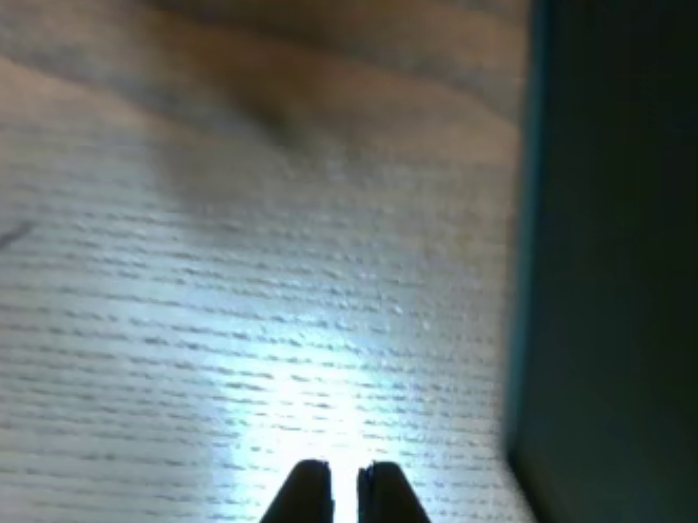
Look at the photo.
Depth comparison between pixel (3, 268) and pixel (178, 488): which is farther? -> Pixel (178, 488)
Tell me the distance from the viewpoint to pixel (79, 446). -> About 15.3 cm
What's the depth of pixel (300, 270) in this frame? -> About 14.5 cm
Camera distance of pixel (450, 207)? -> About 14.3 cm
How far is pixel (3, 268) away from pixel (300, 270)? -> About 6.0 cm
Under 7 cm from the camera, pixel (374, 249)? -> No
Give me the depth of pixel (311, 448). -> About 16.0 cm
